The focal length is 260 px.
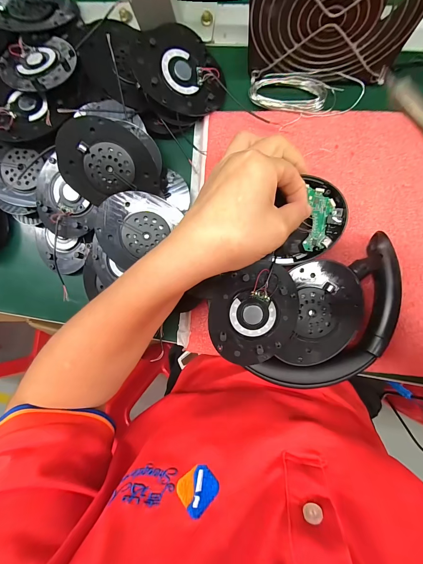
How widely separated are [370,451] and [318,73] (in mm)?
330

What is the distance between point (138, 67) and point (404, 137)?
237 mm

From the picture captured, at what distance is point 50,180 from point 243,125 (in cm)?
19.2

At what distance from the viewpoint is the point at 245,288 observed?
0.209 metres

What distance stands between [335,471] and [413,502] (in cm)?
5.6

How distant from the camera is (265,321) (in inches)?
8.32

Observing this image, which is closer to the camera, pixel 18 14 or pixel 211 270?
pixel 211 270

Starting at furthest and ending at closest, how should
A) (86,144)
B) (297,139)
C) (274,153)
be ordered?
(297,139) → (86,144) → (274,153)

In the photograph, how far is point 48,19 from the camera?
0.262 meters

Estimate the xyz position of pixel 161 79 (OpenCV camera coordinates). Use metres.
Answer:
(-0.043, -0.176, 0.225)

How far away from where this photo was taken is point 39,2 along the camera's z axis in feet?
0.866

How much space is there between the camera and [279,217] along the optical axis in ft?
0.560

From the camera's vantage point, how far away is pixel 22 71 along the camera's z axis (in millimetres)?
242

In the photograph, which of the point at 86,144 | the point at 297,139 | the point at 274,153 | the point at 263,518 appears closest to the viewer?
the point at 263,518

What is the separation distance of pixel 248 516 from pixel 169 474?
5.7cm

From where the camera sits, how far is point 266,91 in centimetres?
24.6

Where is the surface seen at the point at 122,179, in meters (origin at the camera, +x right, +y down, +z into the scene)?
(-0.080, -0.091, 0.231)

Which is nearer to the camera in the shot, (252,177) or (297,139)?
(252,177)

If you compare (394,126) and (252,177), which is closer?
(252,177)

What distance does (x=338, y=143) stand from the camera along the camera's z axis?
0.776 feet

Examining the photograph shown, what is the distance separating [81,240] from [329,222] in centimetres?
23.9

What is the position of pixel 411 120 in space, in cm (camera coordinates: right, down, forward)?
(17.6, -14.2, 22.9)

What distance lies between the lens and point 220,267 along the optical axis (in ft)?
0.549
